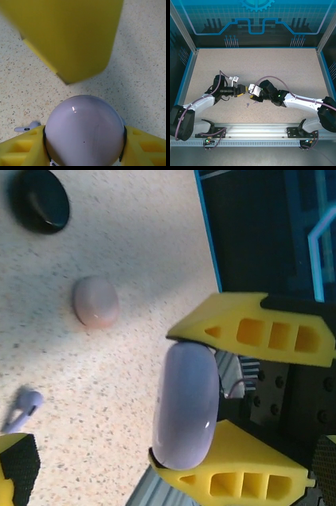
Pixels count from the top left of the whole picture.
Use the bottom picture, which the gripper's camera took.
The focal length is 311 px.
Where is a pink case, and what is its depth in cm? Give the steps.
Location: (95, 301)
Endpoints: (95, 276), (95, 328)
Apparent size = 328 - 276 = 52 px
Real size ≈ 4.6 cm
Depth = focal length × real size / apparent size = 311 × 4.6 / 52 = 27.5 cm
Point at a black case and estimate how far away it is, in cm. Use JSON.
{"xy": [38, 199], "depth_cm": 21.8}
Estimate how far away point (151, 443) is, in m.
0.358
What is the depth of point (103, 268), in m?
0.312
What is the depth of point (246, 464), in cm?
12.6
